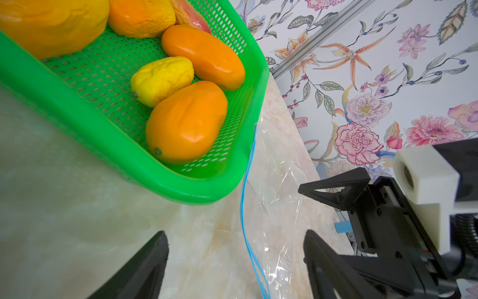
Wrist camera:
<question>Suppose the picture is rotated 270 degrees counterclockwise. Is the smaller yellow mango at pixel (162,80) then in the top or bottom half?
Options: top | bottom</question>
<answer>top</answer>
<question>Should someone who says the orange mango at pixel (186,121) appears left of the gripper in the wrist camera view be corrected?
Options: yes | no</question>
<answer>no</answer>
